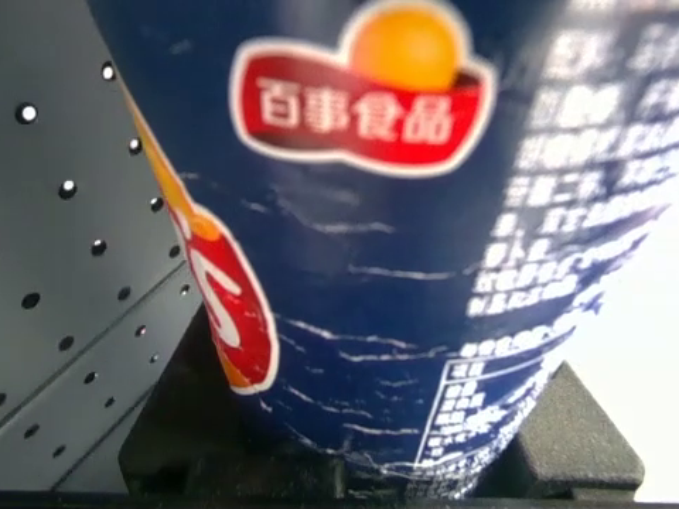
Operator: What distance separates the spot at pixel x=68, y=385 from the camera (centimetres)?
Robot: ~15.6 cm
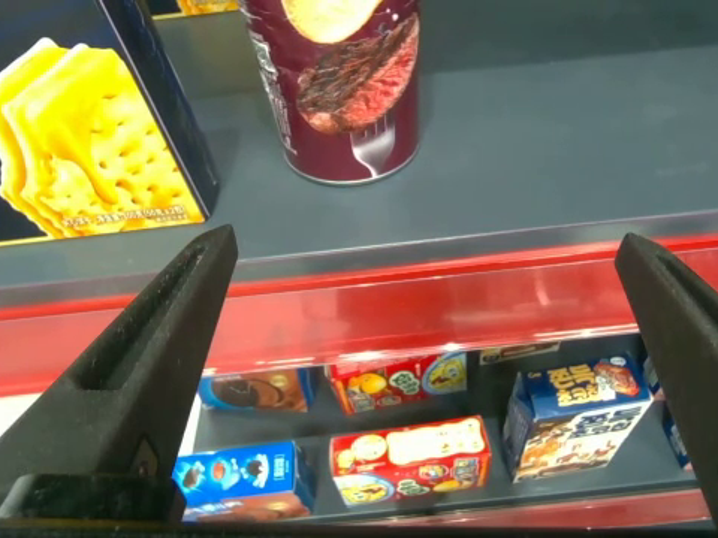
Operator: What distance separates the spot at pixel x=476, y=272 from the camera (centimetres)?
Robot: ~18.5 cm
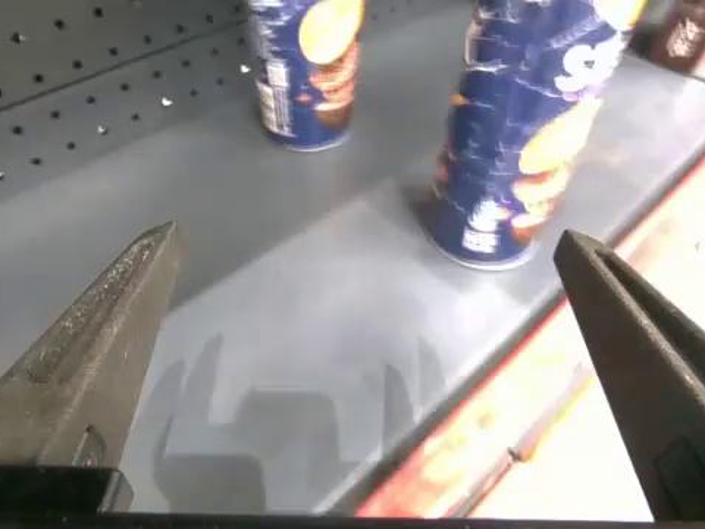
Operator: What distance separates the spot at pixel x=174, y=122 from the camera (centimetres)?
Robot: ~36.6 cm
